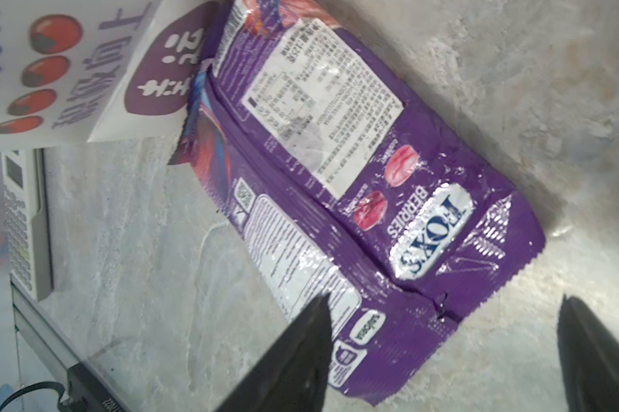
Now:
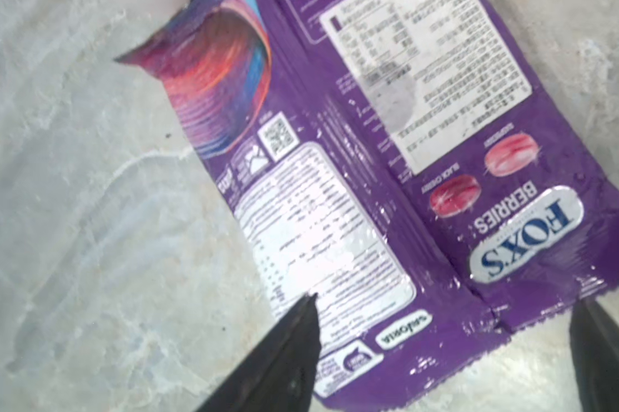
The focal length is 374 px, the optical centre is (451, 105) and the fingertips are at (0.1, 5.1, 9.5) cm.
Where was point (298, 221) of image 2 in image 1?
[272, 254]
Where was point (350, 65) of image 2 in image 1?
[270, 129]
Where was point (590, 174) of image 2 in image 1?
[466, 164]
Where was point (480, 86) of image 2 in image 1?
[367, 114]
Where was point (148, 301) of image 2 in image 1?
[238, 331]
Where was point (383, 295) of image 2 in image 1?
[338, 301]
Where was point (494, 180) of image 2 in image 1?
[394, 191]
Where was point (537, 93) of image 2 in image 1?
[407, 105]
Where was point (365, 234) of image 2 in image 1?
[313, 255]
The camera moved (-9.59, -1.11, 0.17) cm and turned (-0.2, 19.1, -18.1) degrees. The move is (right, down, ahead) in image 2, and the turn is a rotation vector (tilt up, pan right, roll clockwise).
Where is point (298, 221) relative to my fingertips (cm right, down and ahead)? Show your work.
Match in image 1: (272, 254)
Lens distortion: small
Without the rotation = (272, 254) rotated by (0.2, -19.1, 18.1) degrees = (29, 191)
Shift in x = 29 - 298 = -269 px
Pixels from centre = 29 - 451 = -422 px
Depth = (focal length × move right - pixels from centre × move ahead) / shift = (374 × (-9.59) - (-422) × 0.17) / (-269) = (-3586.66 - (-71.74)) / (-269) = -3514.92 / (-269) = 13.1 cm
Right of the camera ≈ -5.3 cm
Down from the camera ≈ 3.8 cm
From the fingertips = (right, down, depth) - fingertips = (-5.3, 3.8, 13.1) - (0.1, 5.1, 9.5) = (-5.4, -1.3, 3.6) cm
Between the fingers? no
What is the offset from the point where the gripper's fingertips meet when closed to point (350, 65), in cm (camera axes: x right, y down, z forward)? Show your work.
Match in image 1: (270, 129)
Lens distortion: small
Without the rotation = (270, 129) rotated by (0.2, -19.1, 18.1) degrees = (83, 38)
Shift in x = 83 - 350 = -267 px
Pixels from centre = 83 - 451 = -368 px
Depth = (focal length × move right - pixels from centre × move ahead) / shift = (374 × (-9.59) - (-368) × 0.17) / (-267) = (-3586.66 - (-62.56)) / (-267) = -3524.1 / (-267) = 13.2 cm
Right of the camera = (x - centre x) × depth / focal length = (350 - 451) × 13.2 / 374 = -3.6 cm
Down from the camera = (y - centre y) × depth / focal length = (65 - 105) × 13.2 / 374 = -1.4 cm
From the fingertips = (right, down, depth) - fingertips = (-3.6, -1.4, 13.2) - (0.1, 5.1, 9.5) = (-3.7, -6.5, 3.7) cm
Between the fingers? no
